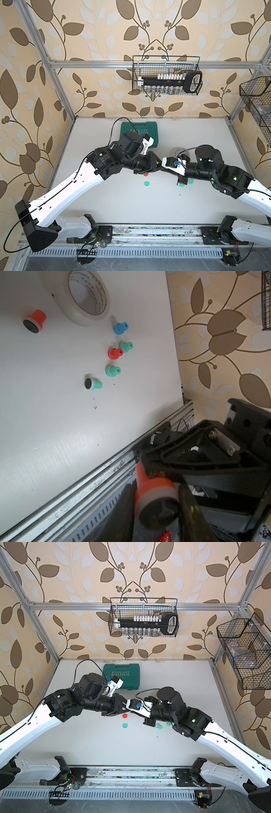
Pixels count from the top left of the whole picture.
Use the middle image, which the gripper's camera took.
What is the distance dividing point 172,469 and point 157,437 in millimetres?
424

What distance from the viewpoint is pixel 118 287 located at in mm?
420

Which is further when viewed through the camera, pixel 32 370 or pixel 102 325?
pixel 102 325

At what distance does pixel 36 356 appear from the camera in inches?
12.21

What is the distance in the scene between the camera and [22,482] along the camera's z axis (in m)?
0.30

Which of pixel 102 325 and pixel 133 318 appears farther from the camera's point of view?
pixel 133 318

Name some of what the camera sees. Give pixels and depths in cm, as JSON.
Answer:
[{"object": "orange-red stamp", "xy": [155, 496], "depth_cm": 7.6}, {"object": "tape roll", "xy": [87, 294], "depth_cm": 36.5}]

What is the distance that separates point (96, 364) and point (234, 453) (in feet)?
1.16

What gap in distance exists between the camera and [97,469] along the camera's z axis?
1.315 ft

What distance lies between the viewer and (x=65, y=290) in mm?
297

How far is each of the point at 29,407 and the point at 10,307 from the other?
0.522 feet

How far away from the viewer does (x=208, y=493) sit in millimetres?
110

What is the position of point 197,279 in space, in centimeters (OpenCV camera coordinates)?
(24.1, -45.9, 55.0)

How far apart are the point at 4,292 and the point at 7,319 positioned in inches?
1.55

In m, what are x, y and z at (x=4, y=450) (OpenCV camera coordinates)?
(-0.216, 0.070, 0.289)

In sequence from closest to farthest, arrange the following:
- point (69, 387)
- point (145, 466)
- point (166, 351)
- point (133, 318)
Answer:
point (145, 466)
point (69, 387)
point (133, 318)
point (166, 351)

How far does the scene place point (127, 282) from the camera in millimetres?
437

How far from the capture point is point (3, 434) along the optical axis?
28.6 cm
